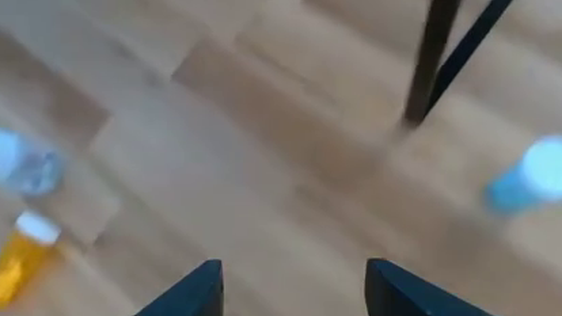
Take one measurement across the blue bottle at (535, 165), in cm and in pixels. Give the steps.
Physical size ≈ 2.5 cm
Opposite edges: (530, 146), (546, 202)
Size in the image = √((546 - 530)² + (202 - 146)²) = 58 px
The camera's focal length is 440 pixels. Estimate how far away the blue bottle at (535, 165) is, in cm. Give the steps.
Distance = focal length × physical size / size in the image = 440 × 2.5 / 58 = 19.0 cm
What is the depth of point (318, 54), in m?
0.29
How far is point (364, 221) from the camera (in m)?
0.26
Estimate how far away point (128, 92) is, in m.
0.31
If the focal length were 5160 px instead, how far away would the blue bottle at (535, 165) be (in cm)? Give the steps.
Distance = focal length × physical size / size in the image = 5160 × 2.5 / 58 = 222.4 cm
